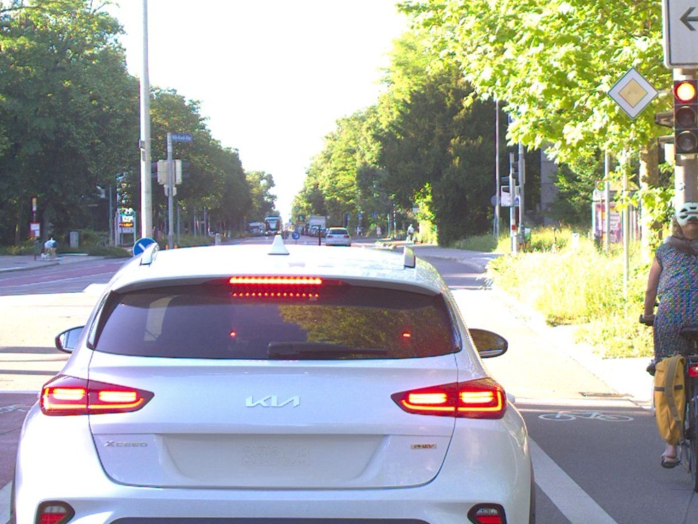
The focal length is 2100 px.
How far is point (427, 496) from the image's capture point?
6.76m

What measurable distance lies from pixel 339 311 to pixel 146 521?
0.95 m

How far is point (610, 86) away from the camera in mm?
24547

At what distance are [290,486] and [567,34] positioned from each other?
61.1 ft

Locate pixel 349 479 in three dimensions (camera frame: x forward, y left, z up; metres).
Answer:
(6.73, 0.00, -0.69)

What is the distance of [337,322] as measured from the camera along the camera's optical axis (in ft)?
22.6

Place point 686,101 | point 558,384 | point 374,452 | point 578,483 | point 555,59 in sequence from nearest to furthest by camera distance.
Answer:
point 374,452
point 578,483
point 558,384
point 555,59
point 686,101

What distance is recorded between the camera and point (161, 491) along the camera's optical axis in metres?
6.76

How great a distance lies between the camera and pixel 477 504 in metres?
6.83

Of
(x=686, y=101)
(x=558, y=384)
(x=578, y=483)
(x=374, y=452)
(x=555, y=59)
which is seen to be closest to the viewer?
(x=374, y=452)

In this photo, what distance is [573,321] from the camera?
3285cm

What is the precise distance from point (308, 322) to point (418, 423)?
50cm

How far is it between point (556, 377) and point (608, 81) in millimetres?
4020

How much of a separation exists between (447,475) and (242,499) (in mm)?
674

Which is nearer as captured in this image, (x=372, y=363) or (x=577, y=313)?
(x=372, y=363)

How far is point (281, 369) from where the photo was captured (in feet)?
22.3

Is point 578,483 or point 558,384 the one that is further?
point 558,384

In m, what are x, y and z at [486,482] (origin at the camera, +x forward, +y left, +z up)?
(6.84, -0.45, -0.71)

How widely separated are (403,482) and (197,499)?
0.66 metres

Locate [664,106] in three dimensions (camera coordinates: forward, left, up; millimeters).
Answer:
(22926, -3456, 1694)

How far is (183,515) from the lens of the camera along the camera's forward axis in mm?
6687

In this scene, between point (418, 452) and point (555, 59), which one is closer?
point (418, 452)

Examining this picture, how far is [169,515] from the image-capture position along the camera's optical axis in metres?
6.69
